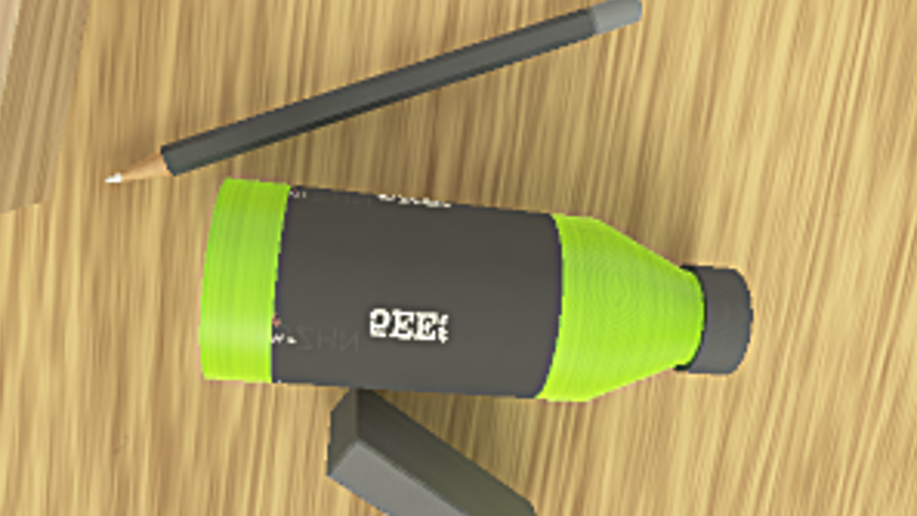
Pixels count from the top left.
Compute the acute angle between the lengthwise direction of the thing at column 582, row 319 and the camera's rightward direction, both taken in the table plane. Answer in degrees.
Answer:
7
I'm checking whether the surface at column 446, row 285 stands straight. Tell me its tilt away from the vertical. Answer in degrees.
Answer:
71
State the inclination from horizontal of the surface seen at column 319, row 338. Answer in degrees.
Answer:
16
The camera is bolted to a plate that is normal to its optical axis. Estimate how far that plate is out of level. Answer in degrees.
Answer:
12
